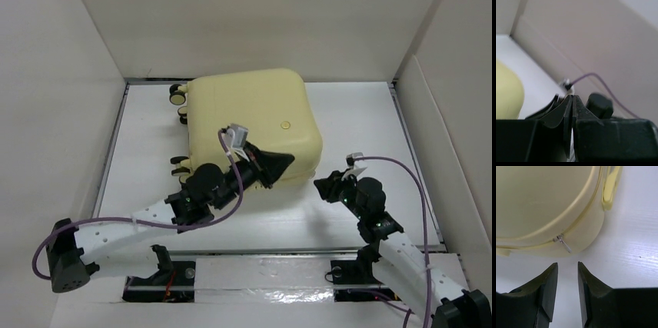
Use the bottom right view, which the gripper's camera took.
Distance between end-effector fingertips and the handle at pixel (610, 189)? (in centimetres) Round it.
Answer: The handle at pixel (610, 189) is 12 centimeters away.
